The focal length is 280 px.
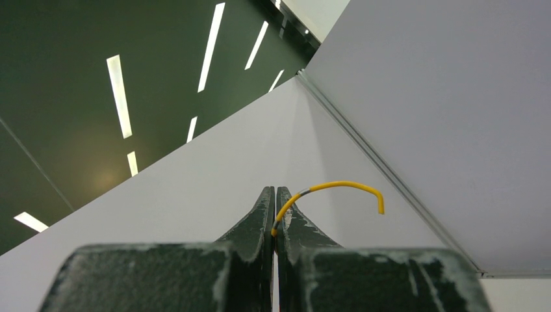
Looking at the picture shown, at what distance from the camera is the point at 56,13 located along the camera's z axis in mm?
1241

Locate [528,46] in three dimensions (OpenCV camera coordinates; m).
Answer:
(0.514, -0.229, 0.576)

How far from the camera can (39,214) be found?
2.281 metres

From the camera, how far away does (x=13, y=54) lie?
125.4 centimetres

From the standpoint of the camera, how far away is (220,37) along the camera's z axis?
7.338 feet

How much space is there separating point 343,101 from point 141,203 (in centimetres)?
70.7

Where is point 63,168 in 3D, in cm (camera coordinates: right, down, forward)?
(-162.0, 8.7, 207.7)

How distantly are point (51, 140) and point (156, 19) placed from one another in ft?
3.388

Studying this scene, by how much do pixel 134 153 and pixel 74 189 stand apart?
21.87 inches

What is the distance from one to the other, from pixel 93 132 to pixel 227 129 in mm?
1687

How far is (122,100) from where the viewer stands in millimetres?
1980

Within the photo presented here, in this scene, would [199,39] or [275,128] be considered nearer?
[275,128]

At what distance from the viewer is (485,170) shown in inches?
30.59

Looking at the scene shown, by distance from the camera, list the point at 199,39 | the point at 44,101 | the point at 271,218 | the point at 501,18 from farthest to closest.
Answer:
1. the point at 199,39
2. the point at 44,101
3. the point at 501,18
4. the point at 271,218

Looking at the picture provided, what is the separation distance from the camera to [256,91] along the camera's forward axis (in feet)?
11.512

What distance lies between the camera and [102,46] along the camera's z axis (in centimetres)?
153.5

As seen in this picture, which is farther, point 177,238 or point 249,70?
point 249,70
